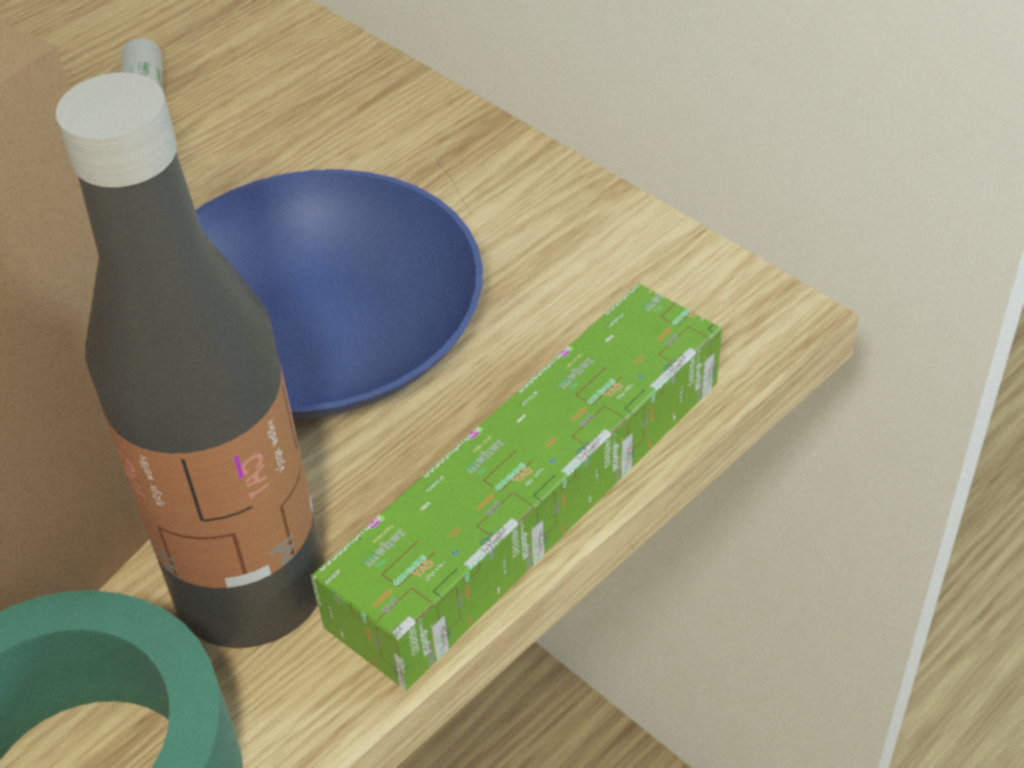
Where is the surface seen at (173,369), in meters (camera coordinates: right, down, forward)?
(-0.104, -0.004, 0.468)

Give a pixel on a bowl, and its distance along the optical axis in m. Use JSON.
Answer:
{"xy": [350, 279], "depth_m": 0.703}

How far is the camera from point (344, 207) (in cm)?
71.3

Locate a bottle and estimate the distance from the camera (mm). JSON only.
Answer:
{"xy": [189, 379], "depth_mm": 470}

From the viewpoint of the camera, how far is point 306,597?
575mm

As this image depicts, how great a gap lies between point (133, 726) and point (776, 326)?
0.320 meters

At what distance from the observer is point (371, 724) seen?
0.551 meters

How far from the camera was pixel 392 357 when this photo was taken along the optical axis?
2.193ft

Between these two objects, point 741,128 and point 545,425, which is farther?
point 741,128

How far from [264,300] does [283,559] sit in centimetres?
18.1

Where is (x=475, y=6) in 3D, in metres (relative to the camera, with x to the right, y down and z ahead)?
(-0.024, -0.247, 0.996)

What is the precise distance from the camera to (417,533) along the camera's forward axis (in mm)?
563

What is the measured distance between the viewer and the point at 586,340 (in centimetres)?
62.6

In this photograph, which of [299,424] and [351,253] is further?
[351,253]

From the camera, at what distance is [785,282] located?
69.6 centimetres

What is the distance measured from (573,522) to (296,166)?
26.5 cm

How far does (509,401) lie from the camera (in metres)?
0.606

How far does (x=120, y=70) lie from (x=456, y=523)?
0.393 m

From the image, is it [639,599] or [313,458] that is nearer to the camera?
[313,458]
